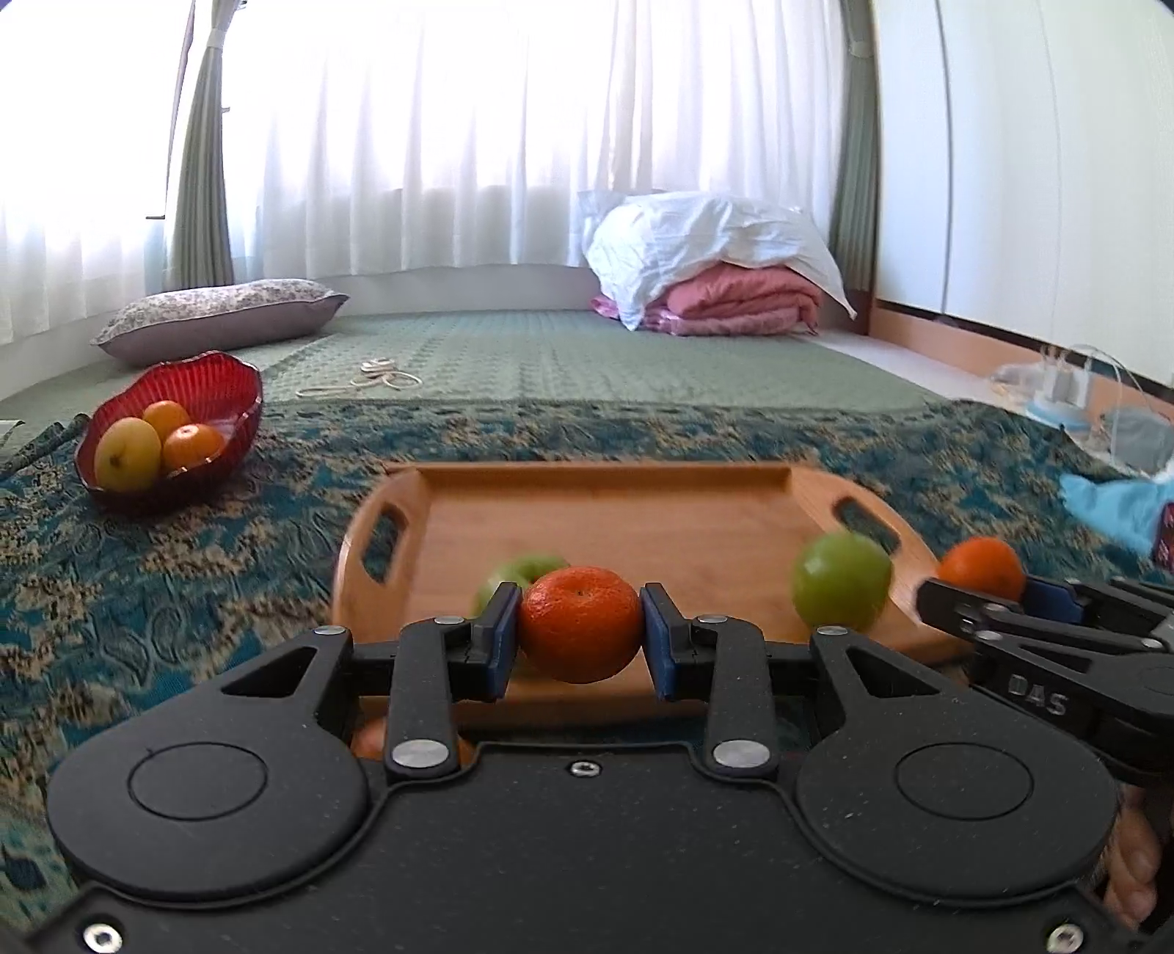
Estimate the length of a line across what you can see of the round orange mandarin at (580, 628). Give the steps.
True size ≈ 3.0 cm
Opposite edges: (580, 566), (580, 684)
Size in pixels = 684 - 566 = 118 px
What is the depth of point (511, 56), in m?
1.373
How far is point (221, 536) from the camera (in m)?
0.346
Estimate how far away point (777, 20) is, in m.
1.397
